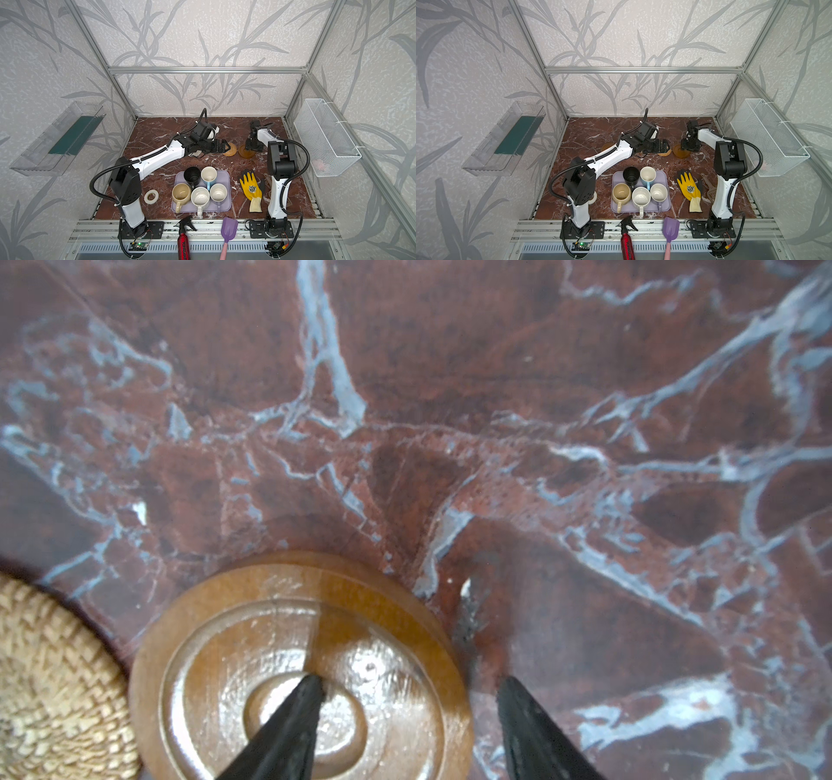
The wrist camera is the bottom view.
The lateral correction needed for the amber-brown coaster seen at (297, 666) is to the left.
